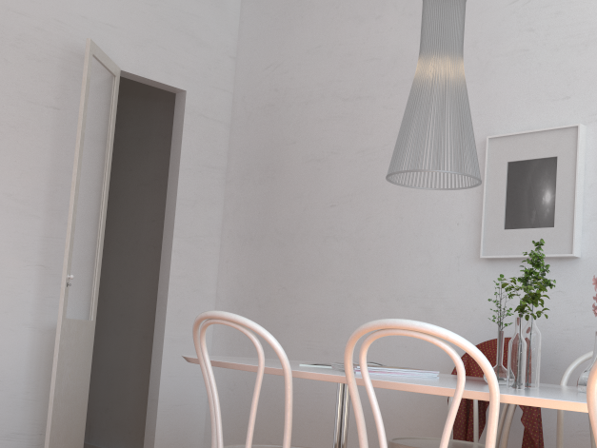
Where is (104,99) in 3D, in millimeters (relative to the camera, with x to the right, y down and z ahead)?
(-977, -626, 4287)

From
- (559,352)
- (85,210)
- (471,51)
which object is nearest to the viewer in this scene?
(559,352)

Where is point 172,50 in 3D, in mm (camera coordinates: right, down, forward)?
(-698, -961, 4740)

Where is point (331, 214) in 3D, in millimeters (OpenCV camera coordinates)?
(169, -48, 4285)

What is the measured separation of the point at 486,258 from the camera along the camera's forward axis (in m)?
3.53

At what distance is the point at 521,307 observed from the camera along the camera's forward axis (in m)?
2.18

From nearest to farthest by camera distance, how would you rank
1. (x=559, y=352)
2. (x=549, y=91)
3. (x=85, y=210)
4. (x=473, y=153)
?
(x=473, y=153) < (x=559, y=352) < (x=549, y=91) < (x=85, y=210)

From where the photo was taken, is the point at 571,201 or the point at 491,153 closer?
the point at 571,201

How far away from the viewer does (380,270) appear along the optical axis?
157 inches

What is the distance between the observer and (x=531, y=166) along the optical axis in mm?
3434

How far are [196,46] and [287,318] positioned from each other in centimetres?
166

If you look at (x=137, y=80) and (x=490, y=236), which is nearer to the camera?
(x=490, y=236)

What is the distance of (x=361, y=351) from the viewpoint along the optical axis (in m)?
1.96

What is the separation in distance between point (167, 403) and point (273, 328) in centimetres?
74

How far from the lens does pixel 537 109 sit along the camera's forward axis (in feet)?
11.5

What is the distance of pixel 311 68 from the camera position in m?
4.56

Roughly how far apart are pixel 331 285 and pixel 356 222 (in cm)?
34

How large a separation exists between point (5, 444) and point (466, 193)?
2.44 meters

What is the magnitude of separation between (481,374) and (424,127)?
1.08 meters

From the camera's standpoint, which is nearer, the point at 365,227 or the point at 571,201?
the point at 571,201

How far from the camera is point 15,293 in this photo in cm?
403

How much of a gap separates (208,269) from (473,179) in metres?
2.47

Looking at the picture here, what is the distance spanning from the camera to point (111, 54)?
4470 millimetres
